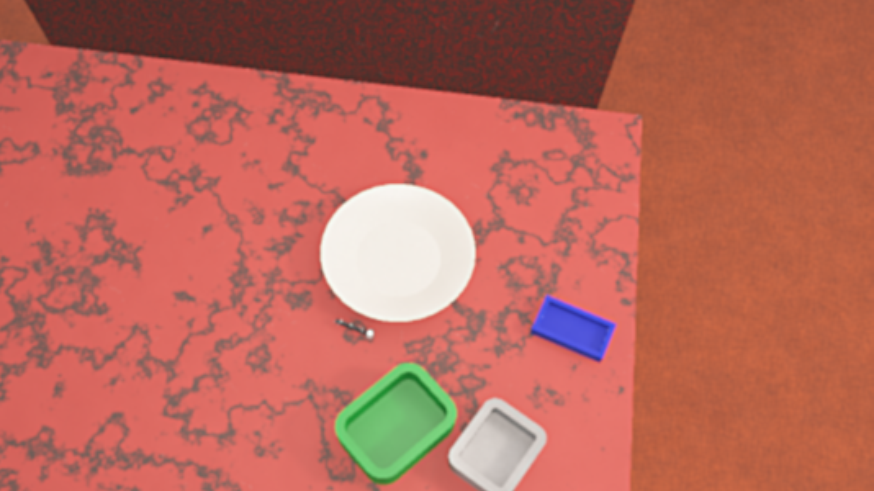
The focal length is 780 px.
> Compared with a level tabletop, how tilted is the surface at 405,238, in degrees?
0 deg.
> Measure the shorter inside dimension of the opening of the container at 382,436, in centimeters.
6.2 cm.
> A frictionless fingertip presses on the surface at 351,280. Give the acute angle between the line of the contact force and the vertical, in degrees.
28 deg.
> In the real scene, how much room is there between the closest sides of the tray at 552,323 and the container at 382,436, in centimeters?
11.8 cm.
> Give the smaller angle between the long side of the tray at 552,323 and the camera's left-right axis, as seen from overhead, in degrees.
24 deg.
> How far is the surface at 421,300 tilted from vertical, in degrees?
62 deg.
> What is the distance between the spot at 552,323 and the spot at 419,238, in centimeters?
17.0 cm.
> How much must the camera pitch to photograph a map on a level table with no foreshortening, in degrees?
28 deg.
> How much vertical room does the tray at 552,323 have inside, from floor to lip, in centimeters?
0.8 cm.
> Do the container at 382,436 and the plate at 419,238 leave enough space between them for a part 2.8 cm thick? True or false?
True.
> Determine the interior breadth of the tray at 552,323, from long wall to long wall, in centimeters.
3.2 cm.
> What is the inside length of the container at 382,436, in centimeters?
8.8 cm.
